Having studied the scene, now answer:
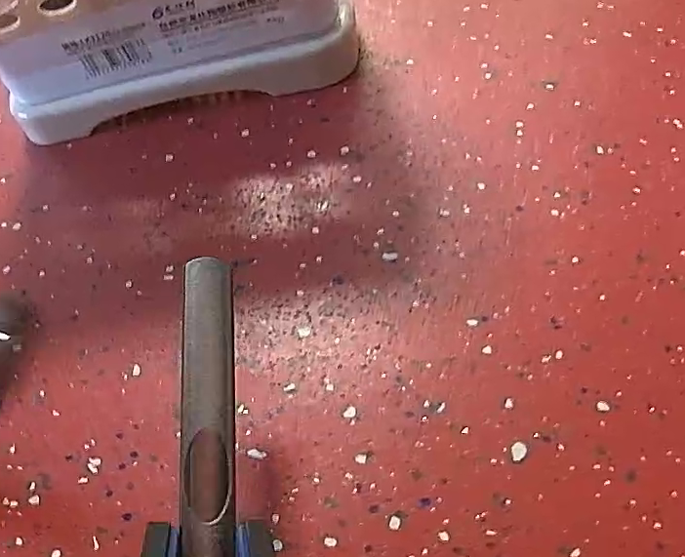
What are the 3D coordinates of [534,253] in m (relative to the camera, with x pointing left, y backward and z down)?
(-0.062, -0.188, -0.010)

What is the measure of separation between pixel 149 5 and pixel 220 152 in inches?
2.50

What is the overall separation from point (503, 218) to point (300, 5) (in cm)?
10.6

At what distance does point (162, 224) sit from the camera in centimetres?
20.8

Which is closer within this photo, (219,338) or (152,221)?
(219,338)

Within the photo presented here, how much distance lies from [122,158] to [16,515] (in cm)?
14.5

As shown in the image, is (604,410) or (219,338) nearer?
(219,338)

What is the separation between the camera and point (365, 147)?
218 mm

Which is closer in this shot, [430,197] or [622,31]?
[430,197]

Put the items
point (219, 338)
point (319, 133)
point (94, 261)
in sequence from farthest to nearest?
point (319, 133) > point (94, 261) > point (219, 338)

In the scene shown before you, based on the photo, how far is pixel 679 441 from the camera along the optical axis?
5.96 inches

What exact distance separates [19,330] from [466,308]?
152 mm

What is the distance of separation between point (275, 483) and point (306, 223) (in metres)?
0.087

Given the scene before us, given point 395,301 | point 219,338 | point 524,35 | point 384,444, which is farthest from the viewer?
point 524,35

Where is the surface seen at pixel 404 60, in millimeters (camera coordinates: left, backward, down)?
(-30, -244, -92)

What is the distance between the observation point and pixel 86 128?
238 mm

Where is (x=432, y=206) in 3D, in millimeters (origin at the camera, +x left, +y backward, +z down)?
(-31, -201, -25)

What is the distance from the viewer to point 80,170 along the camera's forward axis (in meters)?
0.231

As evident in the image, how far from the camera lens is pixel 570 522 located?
143mm

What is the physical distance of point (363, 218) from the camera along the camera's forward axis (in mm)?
200

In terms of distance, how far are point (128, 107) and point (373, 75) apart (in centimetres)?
10.1

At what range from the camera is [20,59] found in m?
0.205

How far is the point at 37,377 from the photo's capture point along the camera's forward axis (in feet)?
0.586
